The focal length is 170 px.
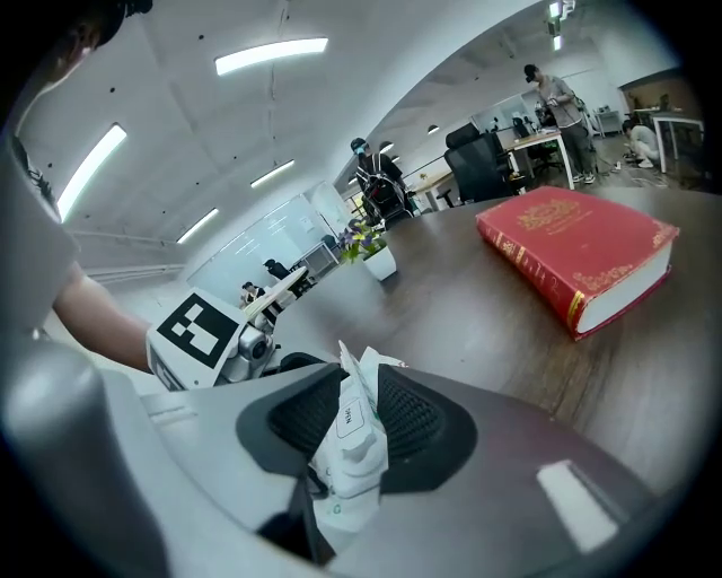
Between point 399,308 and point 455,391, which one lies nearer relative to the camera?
point 455,391

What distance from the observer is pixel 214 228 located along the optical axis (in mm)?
4073

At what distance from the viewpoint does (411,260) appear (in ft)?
1.395

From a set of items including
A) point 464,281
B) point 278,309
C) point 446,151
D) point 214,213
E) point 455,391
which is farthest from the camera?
point 214,213

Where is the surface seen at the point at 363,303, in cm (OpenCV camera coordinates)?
(0.8, 4.5, 38.5)

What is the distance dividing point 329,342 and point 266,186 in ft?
19.653

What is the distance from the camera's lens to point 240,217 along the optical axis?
4382mm

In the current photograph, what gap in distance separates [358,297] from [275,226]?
5.536 meters

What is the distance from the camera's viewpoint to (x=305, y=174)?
4.916 m

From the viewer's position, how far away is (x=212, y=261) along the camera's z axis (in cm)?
419.3

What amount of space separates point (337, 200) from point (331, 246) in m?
1.554

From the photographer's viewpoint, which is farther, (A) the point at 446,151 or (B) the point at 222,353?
(A) the point at 446,151

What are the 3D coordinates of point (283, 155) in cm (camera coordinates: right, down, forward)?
(-224.1, -375.3, 408.1)

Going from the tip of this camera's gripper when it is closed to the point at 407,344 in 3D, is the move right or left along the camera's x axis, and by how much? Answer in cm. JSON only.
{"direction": "right", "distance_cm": 7.0}

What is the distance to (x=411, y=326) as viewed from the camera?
0.239 meters

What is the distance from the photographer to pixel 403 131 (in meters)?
3.934

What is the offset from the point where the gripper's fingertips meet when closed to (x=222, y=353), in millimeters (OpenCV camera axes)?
(-104, 4, 4)

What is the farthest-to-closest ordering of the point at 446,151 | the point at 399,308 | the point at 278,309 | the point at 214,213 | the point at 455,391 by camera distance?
the point at 214,213
the point at 278,309
the point at 446,151
the point at 399,308
the point at 455,391

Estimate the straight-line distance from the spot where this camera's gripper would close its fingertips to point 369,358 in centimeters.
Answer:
10.8

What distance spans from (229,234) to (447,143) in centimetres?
564.4

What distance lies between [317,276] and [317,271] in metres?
0.149

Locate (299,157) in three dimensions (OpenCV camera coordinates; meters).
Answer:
(-1.922, -3.985, 4.541)

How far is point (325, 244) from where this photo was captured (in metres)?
4.964

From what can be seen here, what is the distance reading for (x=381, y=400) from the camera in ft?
0.321

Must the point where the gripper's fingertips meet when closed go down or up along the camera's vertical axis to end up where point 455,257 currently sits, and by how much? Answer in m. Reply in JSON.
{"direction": "up", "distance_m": 0.103}

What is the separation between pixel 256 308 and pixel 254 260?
4.080 m
